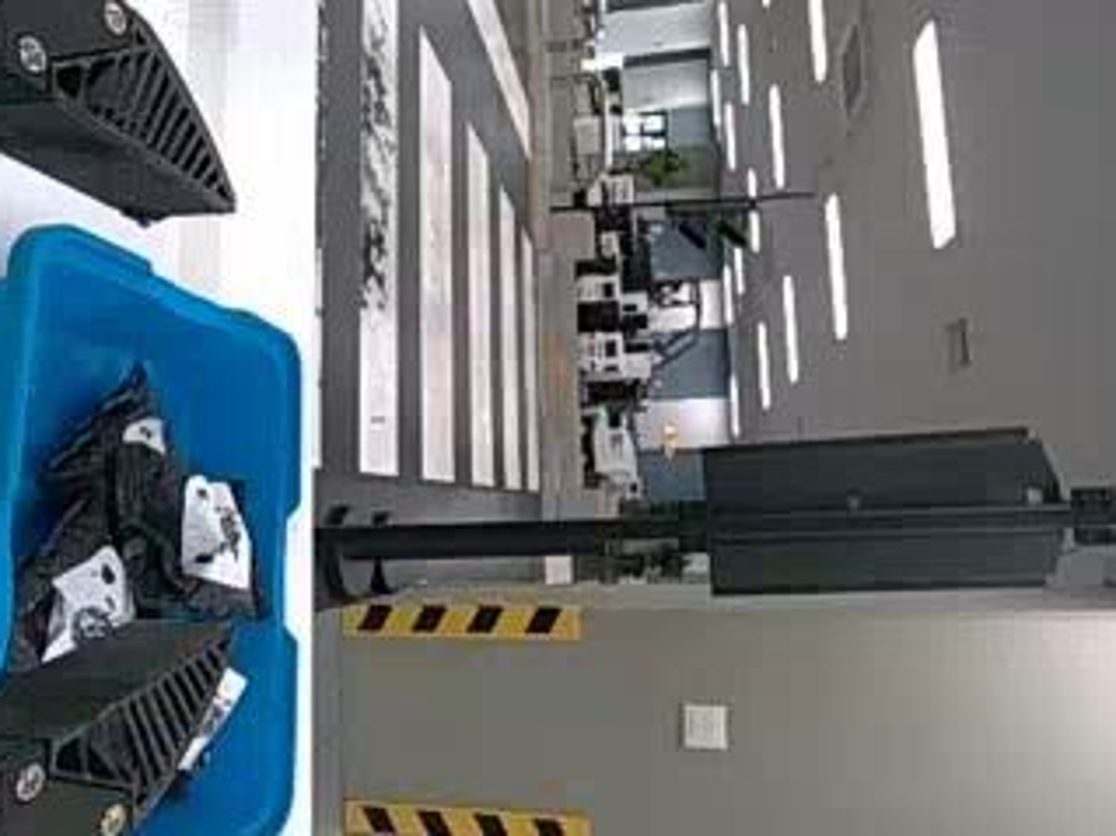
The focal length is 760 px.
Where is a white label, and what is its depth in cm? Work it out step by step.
Position in the image: (215, 536)
Endpoints: (216, 484), (216, 582)
Size in pixels = 582 − 484 = 98 px
Real size ≈ 5.4 cm
Depth = focal length × real size / size in pixels = 760 × 5.4 / 98 = 41.9 cm
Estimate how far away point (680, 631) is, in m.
2.32
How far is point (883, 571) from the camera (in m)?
1.66
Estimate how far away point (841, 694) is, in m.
2.20
